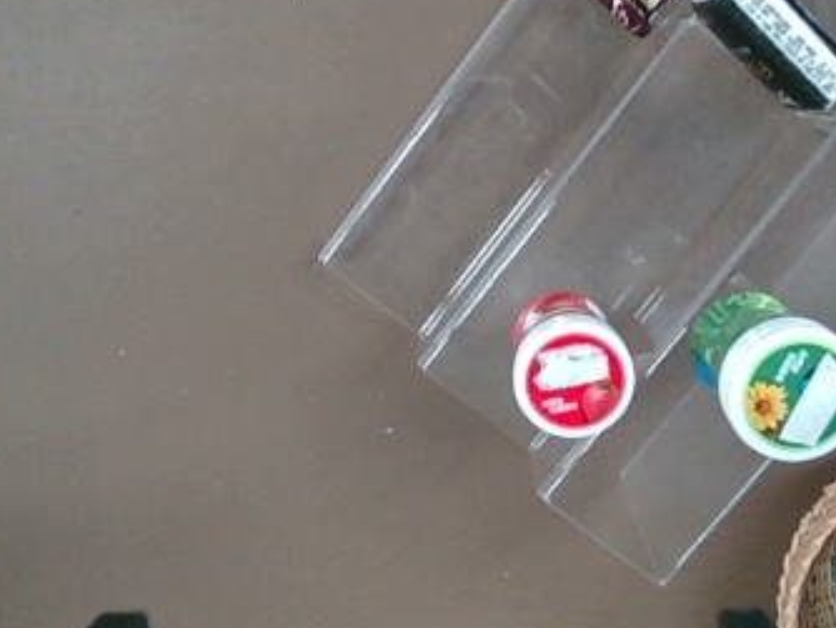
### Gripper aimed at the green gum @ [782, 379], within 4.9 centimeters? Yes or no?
no

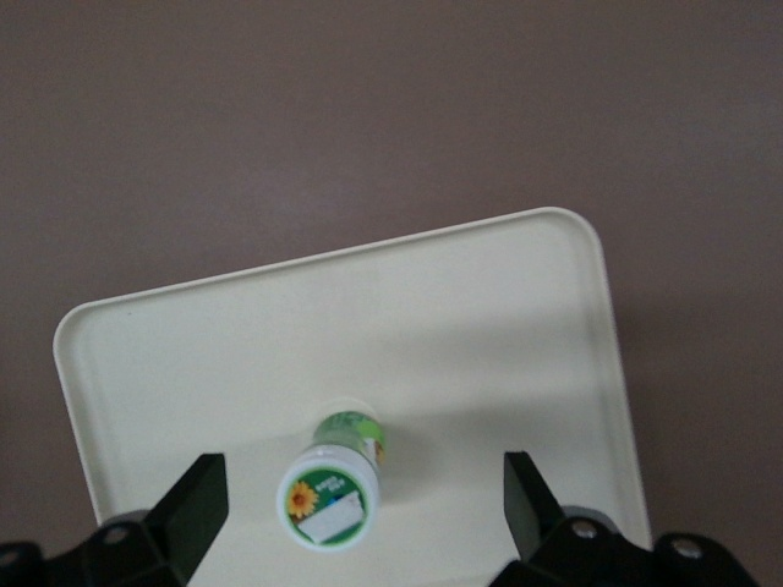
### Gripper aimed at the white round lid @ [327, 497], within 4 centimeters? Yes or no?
no

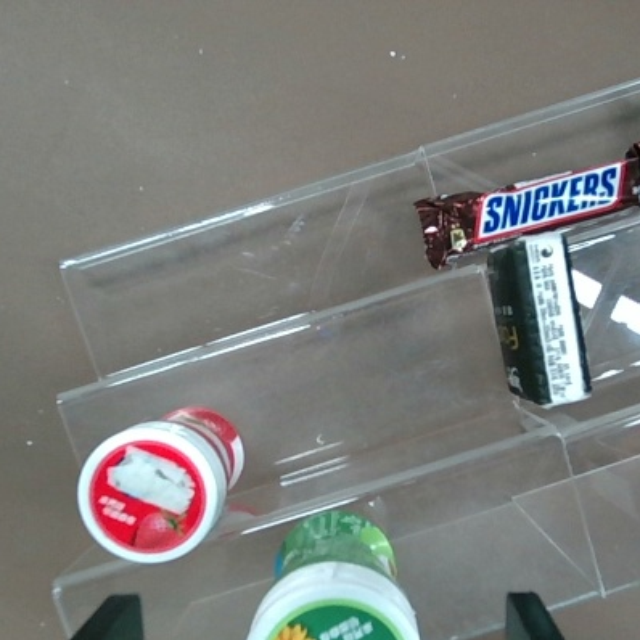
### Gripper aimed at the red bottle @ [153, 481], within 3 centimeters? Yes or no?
no

